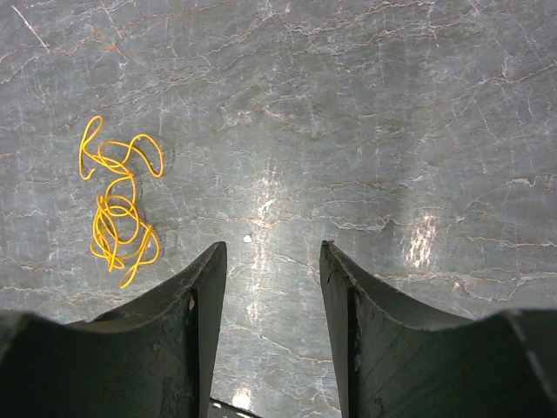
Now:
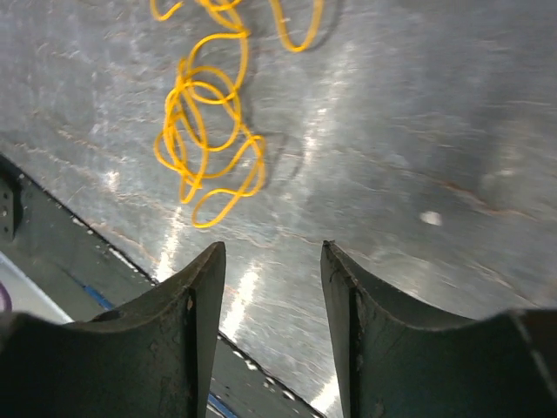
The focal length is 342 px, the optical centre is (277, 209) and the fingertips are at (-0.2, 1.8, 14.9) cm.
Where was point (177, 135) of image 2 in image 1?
[105, 240]
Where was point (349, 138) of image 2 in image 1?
[196, 211]
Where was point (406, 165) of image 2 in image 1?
[226, 215]
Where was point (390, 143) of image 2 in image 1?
[215, 207]
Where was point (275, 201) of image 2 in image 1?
[170, 261]
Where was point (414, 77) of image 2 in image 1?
[214, 174]
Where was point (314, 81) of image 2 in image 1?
[171, 188]
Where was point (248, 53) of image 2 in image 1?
[136, 184]
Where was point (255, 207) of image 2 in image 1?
[160, 270]
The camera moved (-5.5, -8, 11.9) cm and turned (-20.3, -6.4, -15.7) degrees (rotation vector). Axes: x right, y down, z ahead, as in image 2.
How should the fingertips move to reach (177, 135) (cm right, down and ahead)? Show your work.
Same point in image 1: (105, 240)
Lens distortion: small
With the camera's turn undone = (105, 240) rotated by (20.3, 6.4, 15.7) degrees = (157, 76)
Disparity in y = 76 - 135 = -59 px
Pixels from centre = 76 - 209 = -133 px
Depth = (focal length × move down - pixels from centre × move ahead) / disparity = (342 × (-8) - (-133) × 11.9) / (-59) = (-2736 - (-1582.7)) / (-59) = -1153.3 / (-59) = 19.5 cm
Right of the camera = (x - centre x) × depth / focal length = (177 - 277) × 19.5 / 342 = -5.7 cm
Down from the camera = (y - centre y) × depth / focal length = (135 - 209) × 19.5 / 342 = -4.2 cm
Offset = (right, down, depth) - fingertips = (-5.7, -4.2, 19.5) - (-0.2, 1.8, 14.9) = (-5.5, -6.0, 4.6) cm
Would closing now pinch that exact spot? no
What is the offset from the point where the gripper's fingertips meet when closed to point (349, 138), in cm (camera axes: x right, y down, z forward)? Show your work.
Same point in image 1: (196, 211)
Lens distortion: small
With the camera's turn undone = (196, 211) rotated by (20.3, 6.4, 15.7) degrees = (251, 69)
Disparity in x = 251 - 349 = -98 px
Pixels from centre = 251 - 277 = -26 px
Depth = (focal length × move right - pixels from centre × move ahead) / disparity = (342 × (-5.5) - (-26) × 11.9) / (-98) = (-1881 - (-309.4)) / (-98) = -1571.6 / (-98) = 16.0 cm
Right of the camera = (x - centre x) × depth / focal length = (349 - 277) × 16.0 / 342 = 3.4 cm
Down from the camera = (y - centre y) × depth / focal length = (138 - 209) × 16.0 / 342 = -3.3 cm
Offset = (right, down, depth) - fingertips = (3.4, -3.3, 16.0) - (-0.2, 1.8, 14.9) = (3.6, -5.1, 1.1) cm
Would closing now pinch that exact spot? no
